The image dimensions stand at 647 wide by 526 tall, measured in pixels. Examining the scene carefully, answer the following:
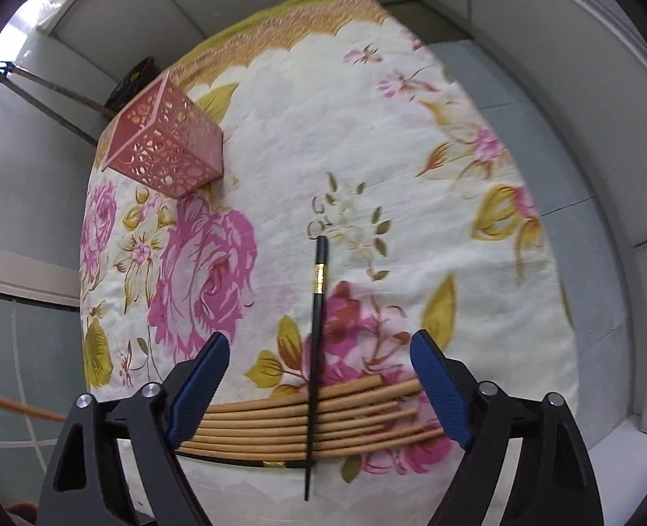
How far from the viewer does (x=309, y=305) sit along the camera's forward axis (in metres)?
0.183

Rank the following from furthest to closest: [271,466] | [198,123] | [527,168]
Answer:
[527,168] > [198,123] > [271,466]

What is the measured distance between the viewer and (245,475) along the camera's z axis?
0.167m

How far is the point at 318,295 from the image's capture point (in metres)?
0.180

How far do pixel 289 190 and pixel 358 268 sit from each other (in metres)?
0.087

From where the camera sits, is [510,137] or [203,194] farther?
[510,137]

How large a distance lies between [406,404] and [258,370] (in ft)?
0.359

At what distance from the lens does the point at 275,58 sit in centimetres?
25.8

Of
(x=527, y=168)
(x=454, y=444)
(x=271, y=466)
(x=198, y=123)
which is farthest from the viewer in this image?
(x=527, y=168)

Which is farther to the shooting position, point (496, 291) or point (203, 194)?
point (203, 194)

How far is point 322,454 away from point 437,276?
5.81 inches

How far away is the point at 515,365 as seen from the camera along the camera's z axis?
128mm

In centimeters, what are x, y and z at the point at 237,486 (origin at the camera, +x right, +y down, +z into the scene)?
(-7.7, 20.1, 16.6)

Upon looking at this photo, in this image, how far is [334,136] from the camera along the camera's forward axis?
0.207 m

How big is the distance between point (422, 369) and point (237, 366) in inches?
5.85

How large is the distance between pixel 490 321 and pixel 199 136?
10.91 inches

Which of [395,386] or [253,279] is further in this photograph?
[253,279]

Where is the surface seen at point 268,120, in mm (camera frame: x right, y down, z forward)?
(-55, -144, 235)

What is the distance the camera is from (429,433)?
0.137 meters

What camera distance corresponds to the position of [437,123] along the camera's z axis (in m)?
0.180

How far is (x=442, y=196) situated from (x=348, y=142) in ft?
0.289

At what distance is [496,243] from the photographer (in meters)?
0.149

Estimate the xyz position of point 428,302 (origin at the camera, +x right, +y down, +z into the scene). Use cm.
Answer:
(6.6, 2.5, 15.8)
